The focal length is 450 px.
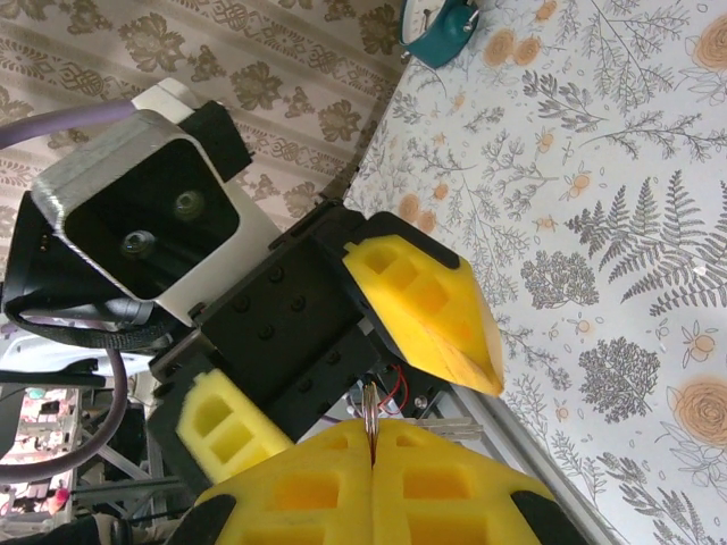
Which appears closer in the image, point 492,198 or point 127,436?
point 492,198

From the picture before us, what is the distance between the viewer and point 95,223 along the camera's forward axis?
11.5cm

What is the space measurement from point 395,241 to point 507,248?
30.3 cm

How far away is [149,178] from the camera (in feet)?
0.390

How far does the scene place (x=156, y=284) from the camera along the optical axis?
0.138m

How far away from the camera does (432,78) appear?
21.81 inches

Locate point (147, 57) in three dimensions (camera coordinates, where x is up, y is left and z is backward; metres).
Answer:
(0.263, 0.269, -0.538)

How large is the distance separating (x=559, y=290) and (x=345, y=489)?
35.4cm

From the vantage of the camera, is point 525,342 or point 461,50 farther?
point 461,50

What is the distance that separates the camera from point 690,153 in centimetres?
31.1

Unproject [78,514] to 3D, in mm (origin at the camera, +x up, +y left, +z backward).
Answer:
(-1546, 1832, -2791)

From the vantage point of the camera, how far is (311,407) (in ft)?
0.588

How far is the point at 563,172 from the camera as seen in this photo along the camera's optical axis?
15.32 inches

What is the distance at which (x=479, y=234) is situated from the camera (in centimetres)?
45.5

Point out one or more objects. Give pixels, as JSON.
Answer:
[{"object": "key ring", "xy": [372, 413]}]

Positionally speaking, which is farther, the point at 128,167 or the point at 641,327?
the point at 641,327

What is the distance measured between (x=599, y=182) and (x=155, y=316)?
0.343 m

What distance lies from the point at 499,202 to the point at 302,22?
37.3 centimetres
